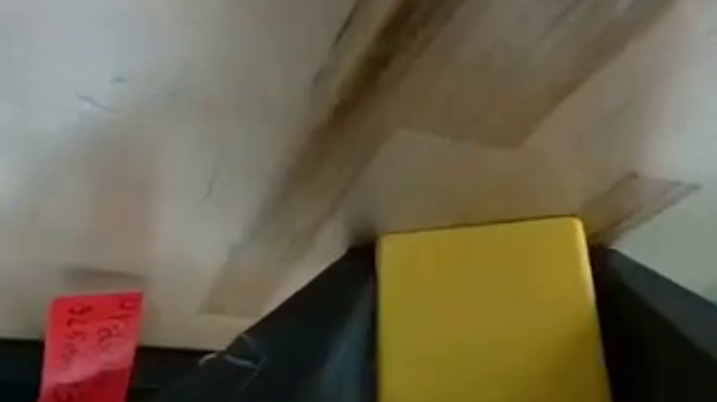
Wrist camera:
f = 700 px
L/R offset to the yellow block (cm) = left: 0.3
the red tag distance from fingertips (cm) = 7.2
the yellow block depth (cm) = 9.1
